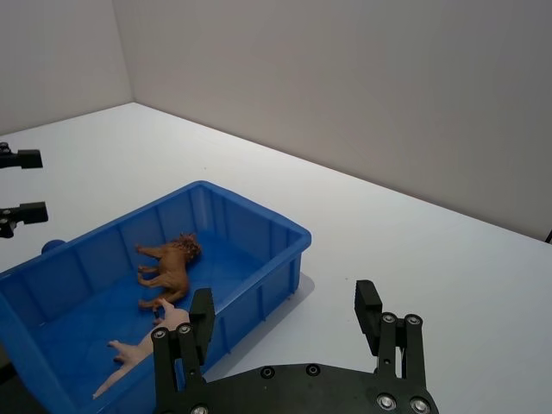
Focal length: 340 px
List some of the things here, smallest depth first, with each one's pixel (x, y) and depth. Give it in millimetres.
- pink animal figurine: [129, 355], 279 mm
- blue plastic bin: [60, 308], 338 mm
- blue round object: [53, 244], 371 mm
- brown lion figurine: [172, 257], 371 mm

